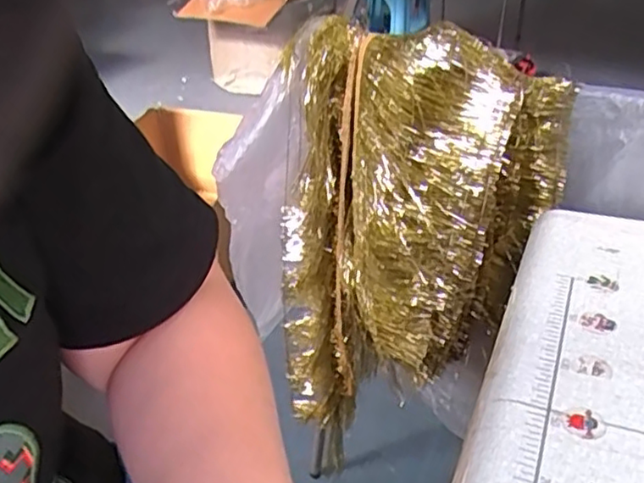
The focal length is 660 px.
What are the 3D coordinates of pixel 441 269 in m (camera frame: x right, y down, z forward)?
(0.122, 0.028, 0.667)

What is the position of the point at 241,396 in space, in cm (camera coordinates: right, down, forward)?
(-4.0, 7.7, 32.8)

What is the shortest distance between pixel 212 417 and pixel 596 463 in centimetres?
21.7

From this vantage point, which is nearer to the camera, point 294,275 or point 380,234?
point 380,234

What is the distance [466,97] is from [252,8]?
6.636 ft

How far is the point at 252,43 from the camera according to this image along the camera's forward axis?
261.4cm

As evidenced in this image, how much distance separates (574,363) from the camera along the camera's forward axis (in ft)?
1.424

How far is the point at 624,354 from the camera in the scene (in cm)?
43.9

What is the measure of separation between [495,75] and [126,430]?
1.391ft

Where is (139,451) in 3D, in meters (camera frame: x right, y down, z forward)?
(-0.089, 0.102, 0.319)

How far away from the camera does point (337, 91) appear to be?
0.713 meters

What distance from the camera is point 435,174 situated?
0.617 m

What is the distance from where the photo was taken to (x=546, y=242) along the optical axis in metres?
0.560

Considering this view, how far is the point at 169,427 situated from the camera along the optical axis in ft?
1.012

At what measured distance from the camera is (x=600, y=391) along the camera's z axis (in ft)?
1.355

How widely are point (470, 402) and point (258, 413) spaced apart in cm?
55.6

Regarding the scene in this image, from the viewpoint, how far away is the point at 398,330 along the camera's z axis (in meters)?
0.736

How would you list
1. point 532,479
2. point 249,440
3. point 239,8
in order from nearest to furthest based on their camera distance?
point 249,440 < point 532,479 < point 239,8

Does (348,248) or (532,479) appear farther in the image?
(348,248)

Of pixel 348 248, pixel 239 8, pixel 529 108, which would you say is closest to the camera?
pixel 529 108

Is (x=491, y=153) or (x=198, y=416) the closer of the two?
(x=198, y=416)

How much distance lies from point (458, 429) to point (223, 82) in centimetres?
216.6

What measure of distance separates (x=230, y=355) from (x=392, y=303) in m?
0.407
